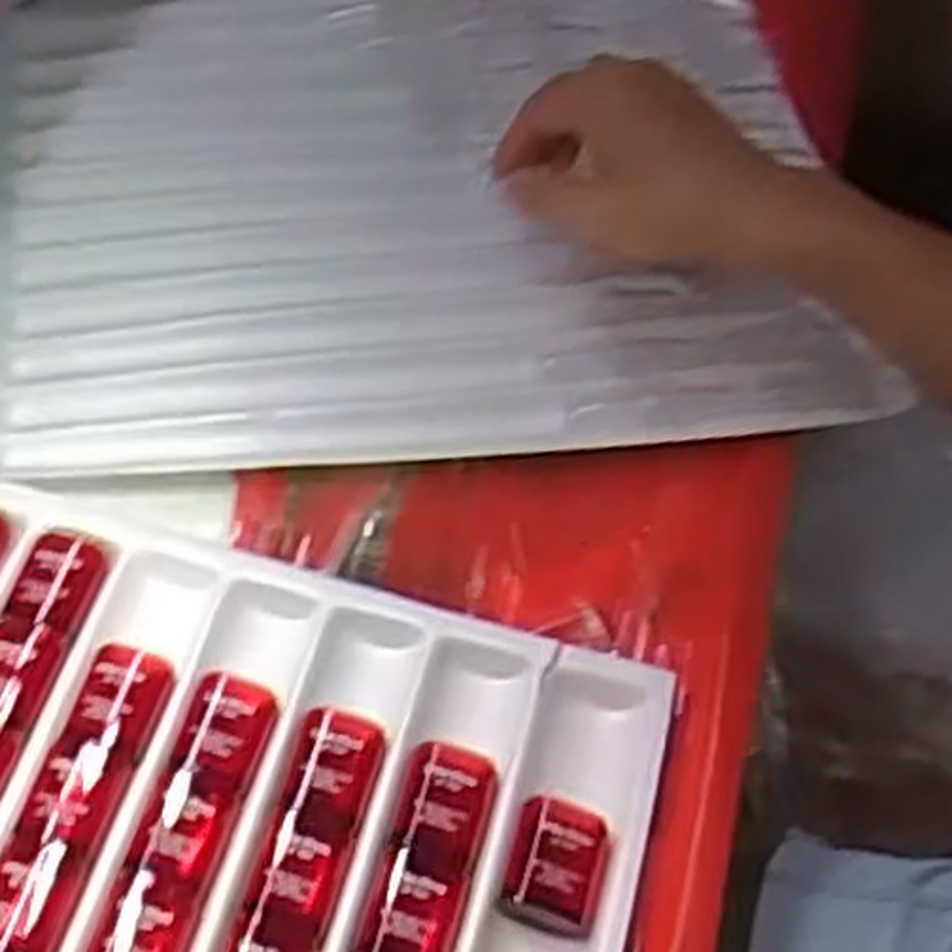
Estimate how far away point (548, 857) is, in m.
0.46
